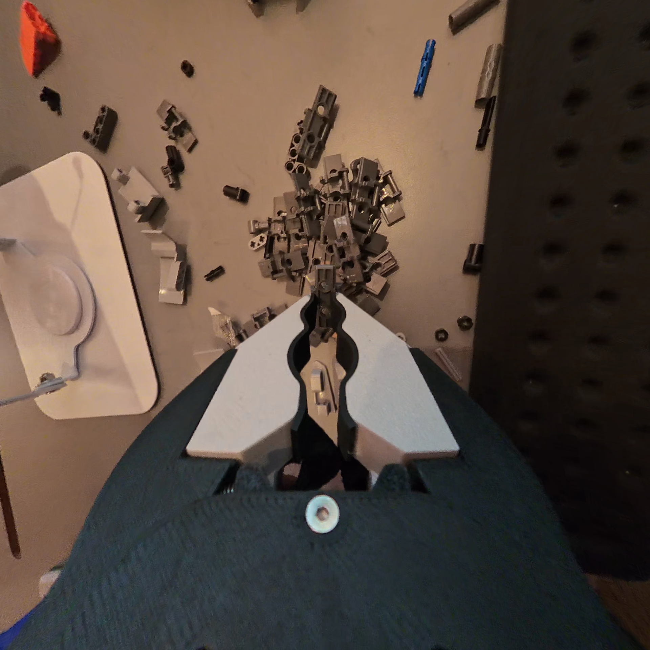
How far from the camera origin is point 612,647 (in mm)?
39

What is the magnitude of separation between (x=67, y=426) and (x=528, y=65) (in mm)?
459

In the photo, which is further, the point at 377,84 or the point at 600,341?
the point at 377,84

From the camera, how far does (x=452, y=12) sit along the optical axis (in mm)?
145

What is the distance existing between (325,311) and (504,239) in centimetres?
10.0

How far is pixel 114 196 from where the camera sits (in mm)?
224

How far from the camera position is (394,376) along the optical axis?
0.274ft

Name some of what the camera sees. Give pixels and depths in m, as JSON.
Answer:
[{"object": "black pegboard", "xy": [569, 246], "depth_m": 0.130}, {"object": "grey table", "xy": [246, 53], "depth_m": 0.178}, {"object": "blue pin", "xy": [424, 66], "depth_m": 0.148}]

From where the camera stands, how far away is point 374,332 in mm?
103

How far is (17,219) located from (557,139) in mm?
411

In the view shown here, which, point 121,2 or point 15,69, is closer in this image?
point 121,2

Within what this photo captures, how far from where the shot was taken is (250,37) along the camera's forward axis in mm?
176

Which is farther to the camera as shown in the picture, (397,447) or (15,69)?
(15,69)

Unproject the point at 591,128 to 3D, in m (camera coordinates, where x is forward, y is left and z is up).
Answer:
(0.121, -0.119, 0.087)

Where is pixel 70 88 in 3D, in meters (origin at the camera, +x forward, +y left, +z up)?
(0.219, 0.204, 0.190)

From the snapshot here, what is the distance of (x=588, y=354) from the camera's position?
13.4 centimetres

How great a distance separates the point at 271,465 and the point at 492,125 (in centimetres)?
19.6

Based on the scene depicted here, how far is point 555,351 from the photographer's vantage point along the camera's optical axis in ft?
0.45
